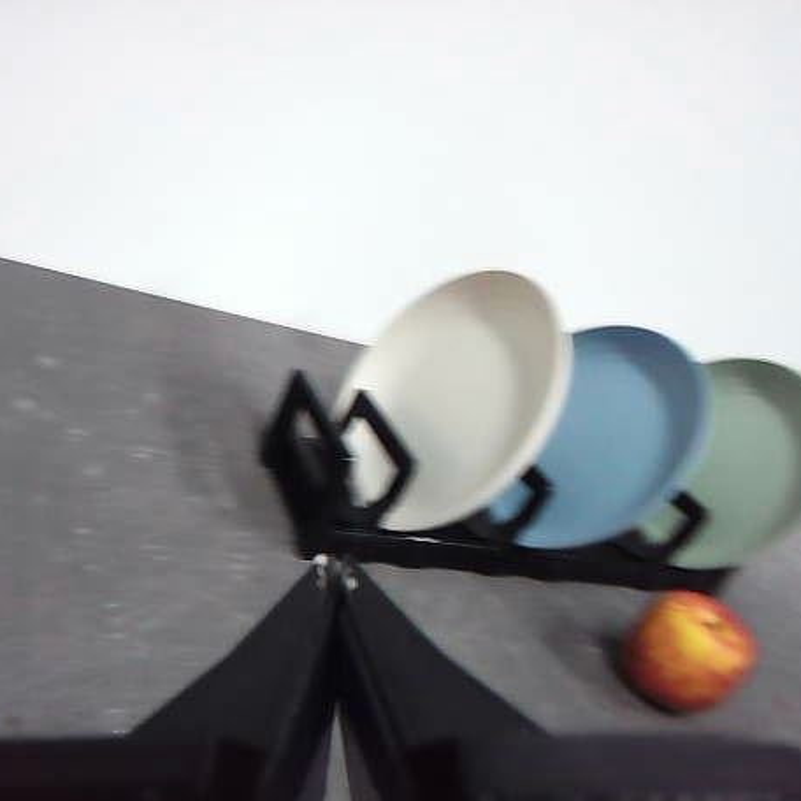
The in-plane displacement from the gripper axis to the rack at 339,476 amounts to 0.1 inches to the right and 5.1 inches down.
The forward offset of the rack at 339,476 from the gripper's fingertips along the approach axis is 13.4 inches.
